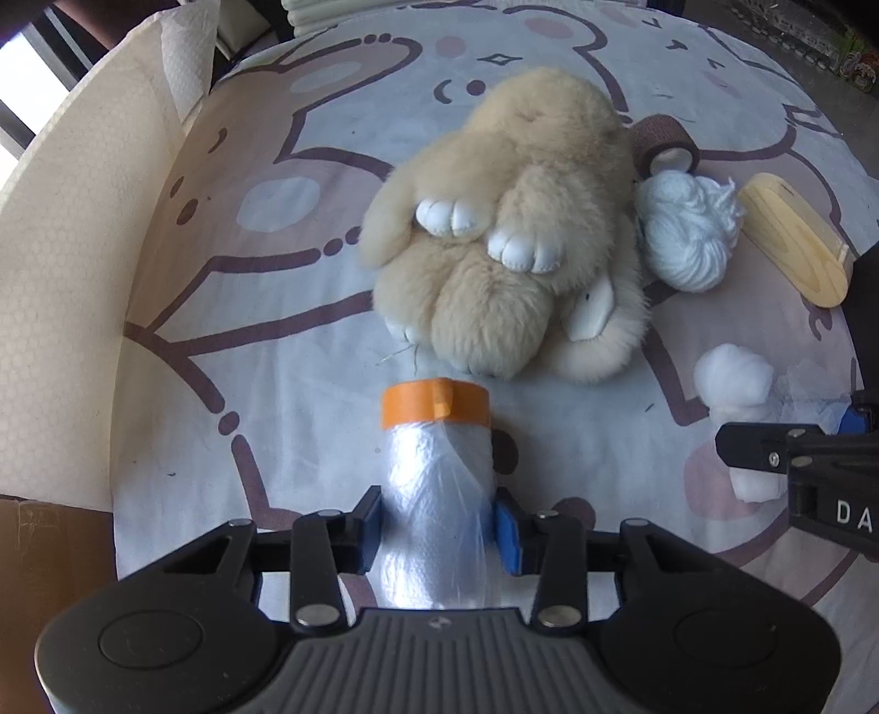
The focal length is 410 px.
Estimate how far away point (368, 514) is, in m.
0.119
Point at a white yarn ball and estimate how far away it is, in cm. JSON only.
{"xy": [691, 216], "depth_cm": 15.3}
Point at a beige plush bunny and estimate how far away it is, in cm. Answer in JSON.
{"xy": [499, 239], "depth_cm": 14.1}
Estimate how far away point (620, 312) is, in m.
0.155
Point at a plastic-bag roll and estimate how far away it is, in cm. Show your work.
Pixel: (438, 492)
Endpoints: (382, 491), (492, 497)
Apparent size = sqrt((492 - 382)**2 + (497 - 491)**2) = 110 px
Real size ~ 3.7 cm
Depth = focal length * real size / apparent size = 410 * 3.7 / 110 = 13.8 cm
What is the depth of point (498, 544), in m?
0.128
